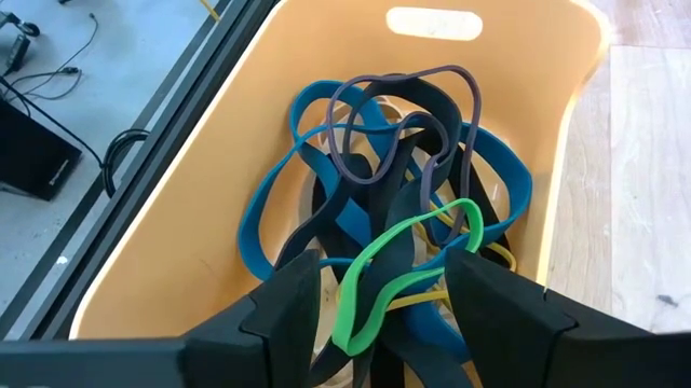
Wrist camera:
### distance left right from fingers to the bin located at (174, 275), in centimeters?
Looks like 8.0 cm to the left.

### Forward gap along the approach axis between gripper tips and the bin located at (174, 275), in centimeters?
Looks like 2.4 cm.

